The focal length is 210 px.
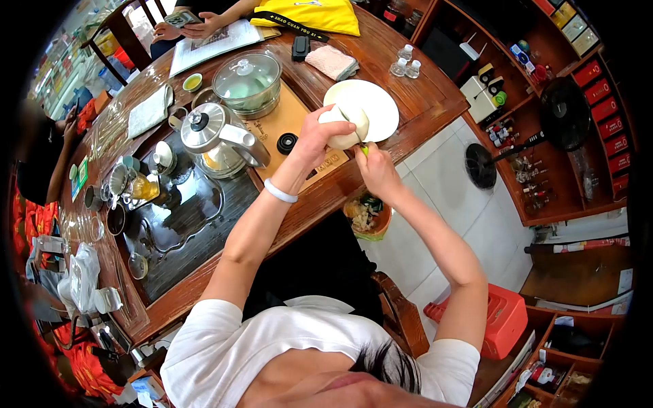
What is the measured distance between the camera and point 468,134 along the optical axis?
1.219m

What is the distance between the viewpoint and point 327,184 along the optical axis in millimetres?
435

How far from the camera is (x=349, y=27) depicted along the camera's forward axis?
48.8cm

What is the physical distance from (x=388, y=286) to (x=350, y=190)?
0.249 metres

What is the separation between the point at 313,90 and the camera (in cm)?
47.5

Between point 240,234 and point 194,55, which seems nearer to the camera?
point 240,234

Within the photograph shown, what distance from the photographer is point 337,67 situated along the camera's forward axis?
460 millimetres

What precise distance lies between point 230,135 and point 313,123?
14.9 cm

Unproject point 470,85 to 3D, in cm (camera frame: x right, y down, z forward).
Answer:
(104.9, -85.2, 104.8)

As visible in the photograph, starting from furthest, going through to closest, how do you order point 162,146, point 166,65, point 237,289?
point 166,65
point 162,146
point 237,289

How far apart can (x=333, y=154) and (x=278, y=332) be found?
1.262 feet

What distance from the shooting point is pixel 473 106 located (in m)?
1.111

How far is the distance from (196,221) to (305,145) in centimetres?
32.3

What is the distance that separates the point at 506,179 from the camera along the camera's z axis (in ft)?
3.766

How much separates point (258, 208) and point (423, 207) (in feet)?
0.870

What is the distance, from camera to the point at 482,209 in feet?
3.875

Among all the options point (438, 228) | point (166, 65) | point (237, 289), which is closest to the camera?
point (237, 289)

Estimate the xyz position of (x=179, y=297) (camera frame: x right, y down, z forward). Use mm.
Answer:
(-322, 207, 344)

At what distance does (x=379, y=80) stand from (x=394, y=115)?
0.153 meters

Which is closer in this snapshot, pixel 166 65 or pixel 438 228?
pixel 438 228

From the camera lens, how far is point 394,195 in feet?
1.052

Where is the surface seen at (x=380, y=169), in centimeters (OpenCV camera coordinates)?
(8.7, -5.3, 31.8)

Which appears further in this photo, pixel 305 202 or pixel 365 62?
pixel 365 62
